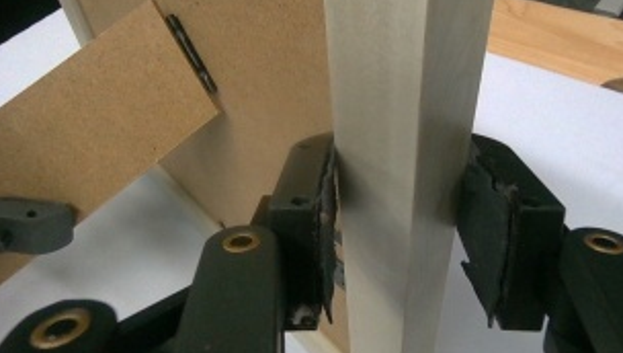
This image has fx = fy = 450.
Query: Depth comparison between the point at (x=363, y=97) and the point at (x=609, y=175): which is farther?
Result: The point at (x=609, y=175).
Query: Compute the depth of the point at (x=103, y=152) in camera coordinates. [inches]
Result: 7.3 inches.
Query: Quick one: depth of the point at (x=433, y=228)? [inches]
Result: 3.6 inches.
Query: What distance is there between the point at (x=42, y=323) and the point at (x=609, y=175)? [inches]
Result: 10.4 inches.
